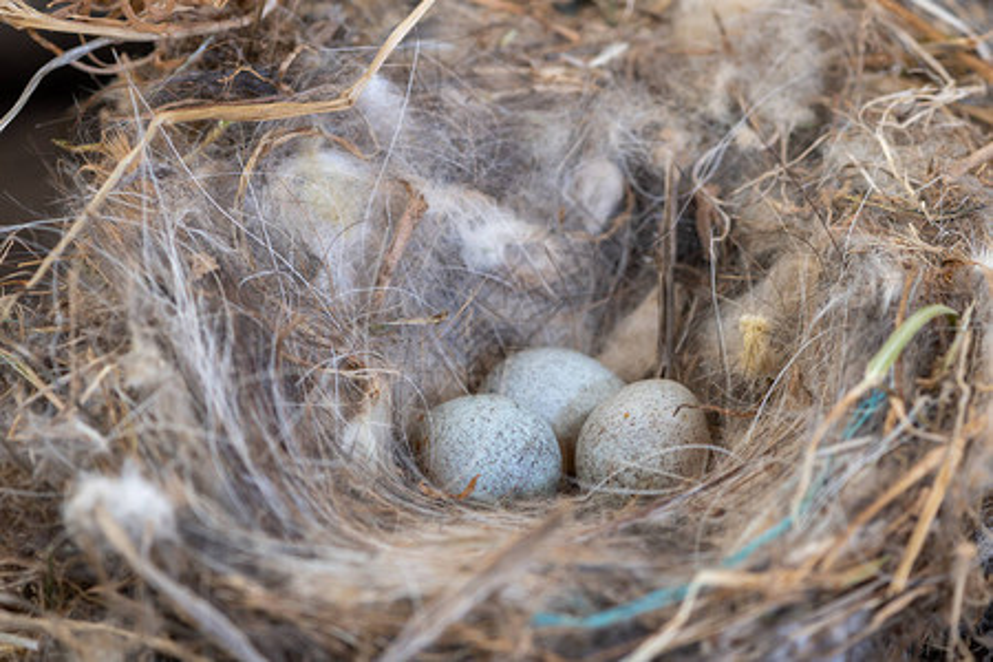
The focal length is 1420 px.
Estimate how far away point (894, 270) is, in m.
0.189
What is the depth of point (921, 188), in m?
0.207
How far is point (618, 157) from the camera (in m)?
0.242
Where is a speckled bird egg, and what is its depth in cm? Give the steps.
Position in the image: (554, 389)
Opposite edges: (497, 367), (596, 404)
Span in the image = sqrt((596 - 497)^2 + (404 - 367)^2) = 106 px
Physical span: about 1.6 cm
Distance = focal length * physical span / span in the image = 1420 * 1.6 / 106 = 21.4 cm
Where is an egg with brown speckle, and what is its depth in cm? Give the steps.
Position in the image: (643, 440)
Opposite edges: (577, 464), (705, 418)
Span in the image = sqrt((705 - 577)^2 + (464 - 418)^2) = 136 px
Physical span: about 1.9 cm
Distance = focal length * physical span / span in the image = 1420 * 1.9 / 136 = 19.8 cm
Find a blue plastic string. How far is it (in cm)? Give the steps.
Position in the image: (727, 561)
Opposite edges: (532, 623), (885, 398)
Span in the image = sqrt((885 - 532)^2 + (623 - 398)^2) = 419 px
Physical span: about 5.1 cm
Distance = focal length * physical span / span in the image = 1420 * 5.1 / 419 = 17.3 cm
